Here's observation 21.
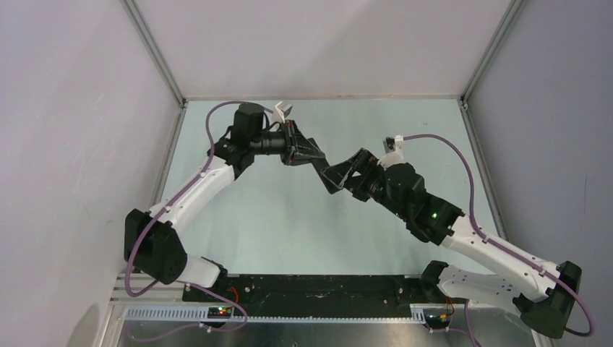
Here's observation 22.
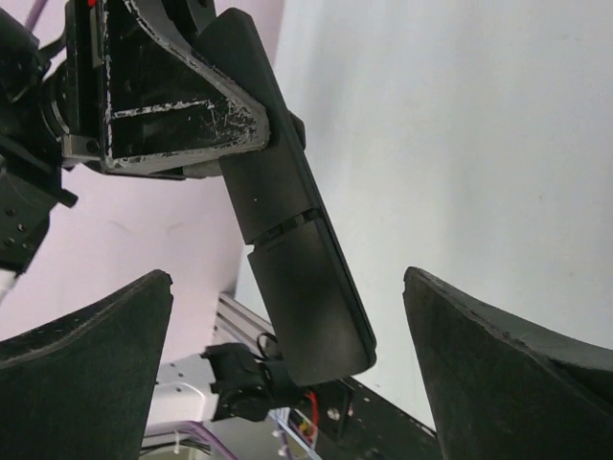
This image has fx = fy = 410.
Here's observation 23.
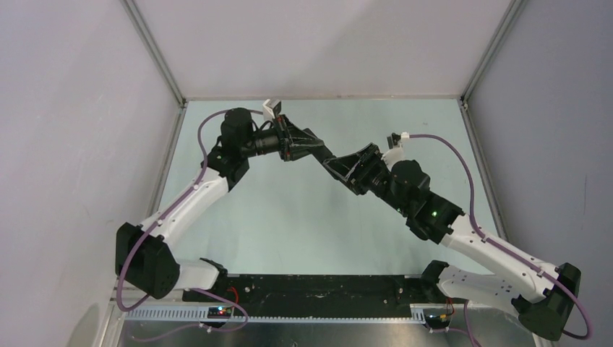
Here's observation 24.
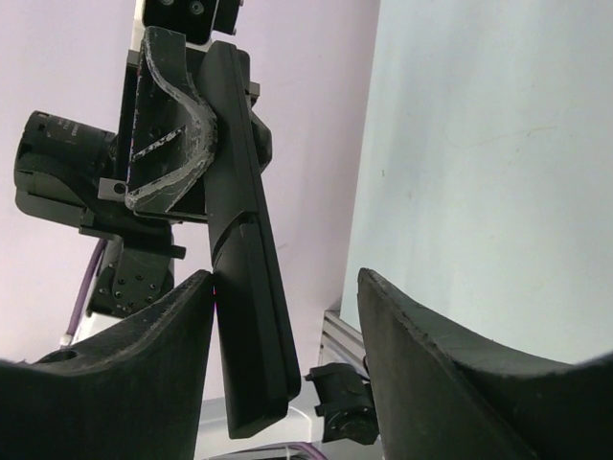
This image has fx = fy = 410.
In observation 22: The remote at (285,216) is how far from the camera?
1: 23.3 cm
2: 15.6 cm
2
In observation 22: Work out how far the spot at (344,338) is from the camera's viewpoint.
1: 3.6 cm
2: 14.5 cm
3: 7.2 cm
2
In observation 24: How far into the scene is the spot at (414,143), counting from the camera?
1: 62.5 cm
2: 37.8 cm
1
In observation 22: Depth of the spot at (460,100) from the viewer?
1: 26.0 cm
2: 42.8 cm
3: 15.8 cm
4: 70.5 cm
2
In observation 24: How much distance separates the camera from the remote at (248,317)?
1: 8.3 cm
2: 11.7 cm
2
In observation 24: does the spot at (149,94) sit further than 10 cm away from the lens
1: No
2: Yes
2
